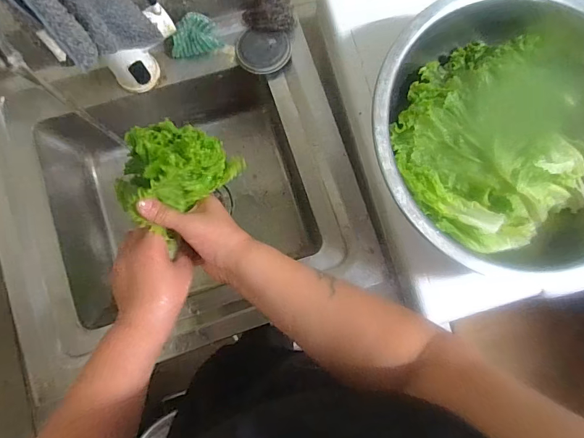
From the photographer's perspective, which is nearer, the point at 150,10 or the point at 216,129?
the point at 150,10

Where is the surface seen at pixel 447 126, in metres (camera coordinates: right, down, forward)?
(0.200, -0.119, 0.511)

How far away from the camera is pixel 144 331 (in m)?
0.403

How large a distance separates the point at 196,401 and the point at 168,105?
0.493 metres

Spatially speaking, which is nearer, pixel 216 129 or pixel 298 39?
pixel 298 39

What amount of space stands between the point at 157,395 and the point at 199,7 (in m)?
0.579

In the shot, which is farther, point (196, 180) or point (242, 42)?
point (242, 42)

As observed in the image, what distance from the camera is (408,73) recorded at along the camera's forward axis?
0.545 m

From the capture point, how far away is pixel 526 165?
48.9 centimetres

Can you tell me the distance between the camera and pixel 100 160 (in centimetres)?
81.4

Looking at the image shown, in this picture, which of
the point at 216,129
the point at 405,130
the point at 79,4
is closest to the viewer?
the point at 79,4

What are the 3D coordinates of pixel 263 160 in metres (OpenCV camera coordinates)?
(-0.055, -0.116, 0.804)

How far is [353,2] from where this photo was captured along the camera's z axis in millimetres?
604

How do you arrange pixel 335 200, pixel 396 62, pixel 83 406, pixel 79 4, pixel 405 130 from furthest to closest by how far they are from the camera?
1. pixel 335 200
2. pixel 405 130
3. pixel 396 62
4. pixel 79 4
5. pixel 83 406

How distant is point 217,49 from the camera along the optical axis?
2.143 ft

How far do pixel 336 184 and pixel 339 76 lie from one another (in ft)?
0.547

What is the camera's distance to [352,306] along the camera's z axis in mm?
382

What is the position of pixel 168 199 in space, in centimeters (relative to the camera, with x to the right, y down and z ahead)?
(-13.4, -2.1, 45.7)

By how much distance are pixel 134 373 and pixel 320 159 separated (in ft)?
1.256

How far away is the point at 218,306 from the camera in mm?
657

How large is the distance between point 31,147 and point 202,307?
0.355m

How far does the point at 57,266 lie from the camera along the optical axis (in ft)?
2.011

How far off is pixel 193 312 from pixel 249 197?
10.26 inches
